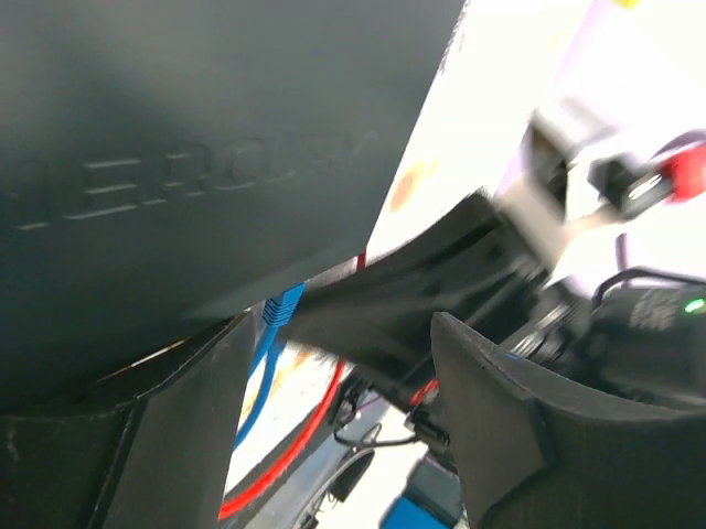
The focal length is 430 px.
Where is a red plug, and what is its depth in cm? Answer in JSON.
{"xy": [685, 168], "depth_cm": 16.5}
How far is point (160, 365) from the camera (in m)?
0.09
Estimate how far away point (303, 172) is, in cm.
12.4
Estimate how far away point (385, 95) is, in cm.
12.8
